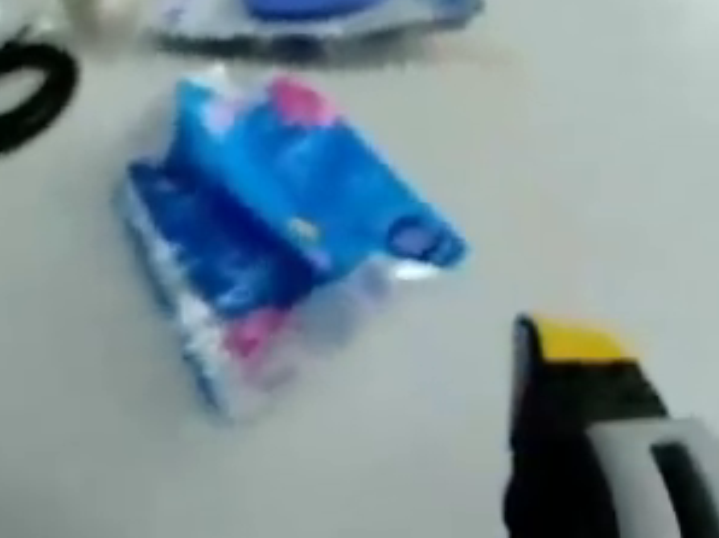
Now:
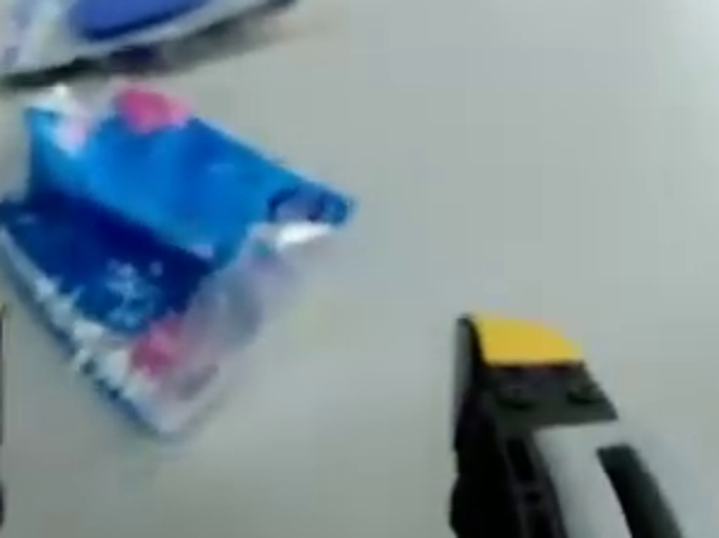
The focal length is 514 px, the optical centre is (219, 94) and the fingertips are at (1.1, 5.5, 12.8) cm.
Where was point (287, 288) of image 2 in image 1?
[385, 314]
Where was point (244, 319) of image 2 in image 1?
[337, 333]
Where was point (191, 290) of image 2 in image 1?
[300, 294]
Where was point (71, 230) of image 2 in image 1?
[199, 206]
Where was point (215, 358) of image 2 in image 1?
[300, 361]
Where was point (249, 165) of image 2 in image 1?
[382, 183]
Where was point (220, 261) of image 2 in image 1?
[334, 275]
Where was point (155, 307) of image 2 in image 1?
[259, 300]
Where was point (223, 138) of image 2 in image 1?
[364, 150]
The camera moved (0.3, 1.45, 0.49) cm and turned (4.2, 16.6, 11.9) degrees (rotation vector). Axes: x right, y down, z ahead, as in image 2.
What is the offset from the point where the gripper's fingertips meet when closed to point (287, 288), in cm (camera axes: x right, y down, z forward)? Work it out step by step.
Same point in image 1: (385, 314)
Lens distortion: too large to triangulate
Depth by eye ≈ 16.7 cm
Right of the camera ≈ 2.3 cm
Down from the camera ≈ 6.7 cm
Offset = (right, down, depth) − fingertips = (2.3, 6.7, 16.7) − (1.1, 5.5, 12.8) = (1.2, 1.2, 3.9) cm
Between the fingers? no
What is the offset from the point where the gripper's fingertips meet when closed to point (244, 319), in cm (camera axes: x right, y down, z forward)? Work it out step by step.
Same point in image 1: (337, 333)
Lens distortion: too large to triangulate
Depth by eye ≈ 15.1 cm
Right of the camera ≈ 0.8 cm
Down from the camera ≈ 7.1 cm
Offset = (right, down, depth) − fingertips = (0.8, 7.1, 15.1) − (1.1, 5.5, 12.8) = (-0.3, 1.6, 2.3) cm
Between the fingers? no
